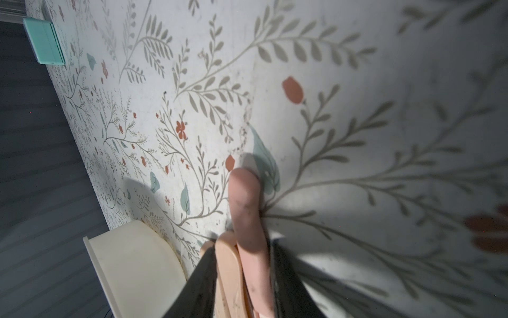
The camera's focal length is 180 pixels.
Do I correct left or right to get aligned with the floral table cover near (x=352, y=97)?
right
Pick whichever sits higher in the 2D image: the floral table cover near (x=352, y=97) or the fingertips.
the floral table cover near (x=352, y=97)
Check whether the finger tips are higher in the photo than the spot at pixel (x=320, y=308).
yes
